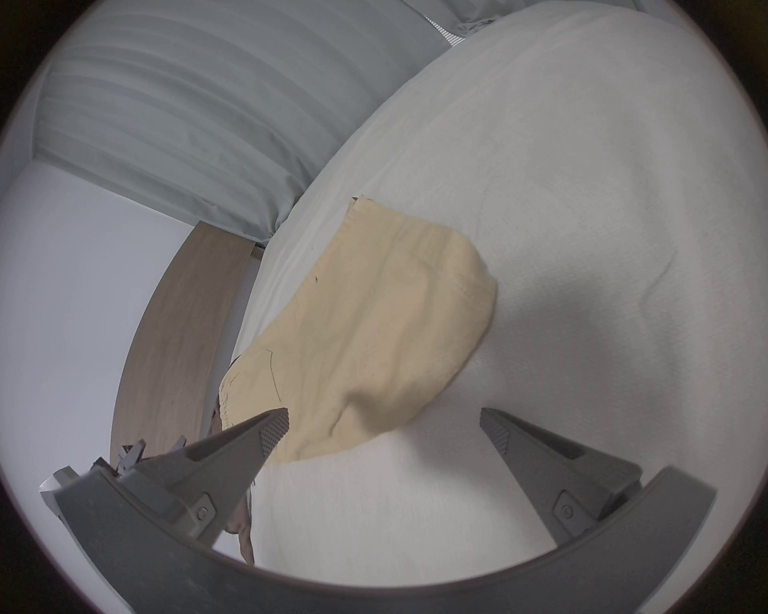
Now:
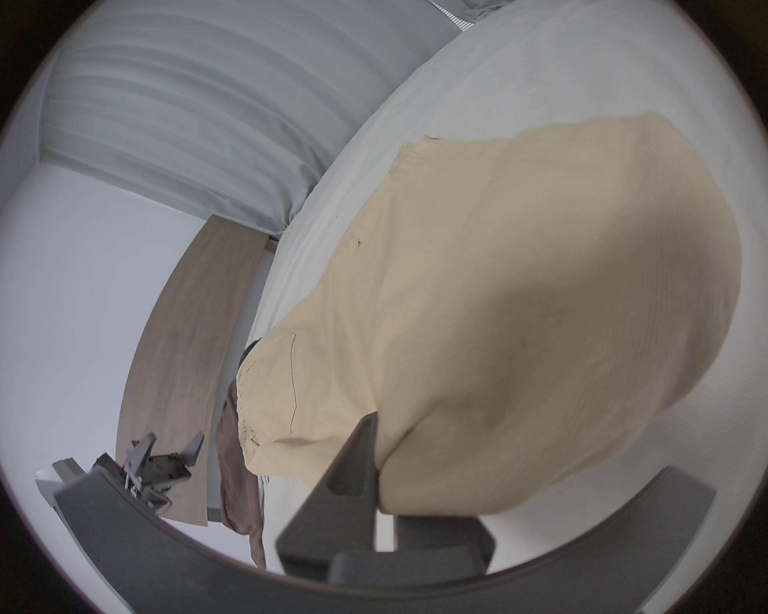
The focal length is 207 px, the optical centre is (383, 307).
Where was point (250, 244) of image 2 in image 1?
[237, 251]
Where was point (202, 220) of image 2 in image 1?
[190, 225]
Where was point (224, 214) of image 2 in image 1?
[211, 221]
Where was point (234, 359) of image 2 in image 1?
[221, 367]
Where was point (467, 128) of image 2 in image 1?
[419, 190]
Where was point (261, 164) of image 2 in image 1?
[248, 173]
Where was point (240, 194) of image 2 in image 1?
[228, 202]
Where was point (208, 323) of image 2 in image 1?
[196, 331]
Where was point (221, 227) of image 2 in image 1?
[208, 234]
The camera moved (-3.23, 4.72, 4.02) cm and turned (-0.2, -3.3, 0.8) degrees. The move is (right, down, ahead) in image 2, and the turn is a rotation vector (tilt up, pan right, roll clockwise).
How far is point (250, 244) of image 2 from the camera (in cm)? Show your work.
In image 1: (237, 251)
Lens distortion: too large to triangulate
Depth by eye ≈ 105.6 cm
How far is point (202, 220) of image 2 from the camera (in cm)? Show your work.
In image 1: (190, 225)
Lens distortion: too large to triangulate
Depth by eye ≈ 95.8 cm
